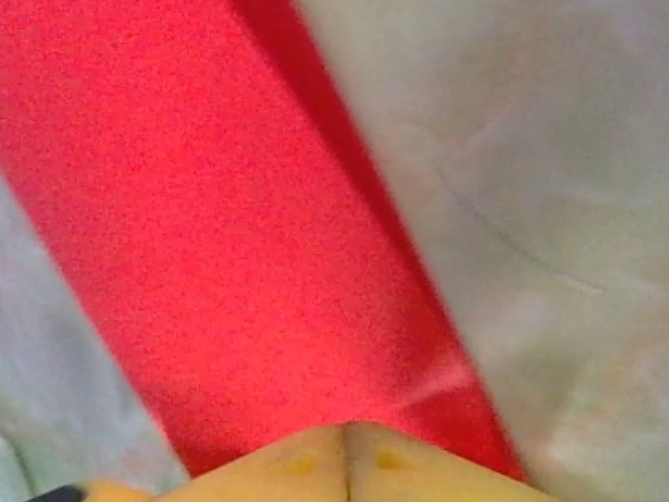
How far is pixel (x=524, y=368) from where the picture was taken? roughly 3.3 inches
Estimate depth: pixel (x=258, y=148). roughly 3.9 inches
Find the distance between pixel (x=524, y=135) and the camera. roughly 2.8 inches
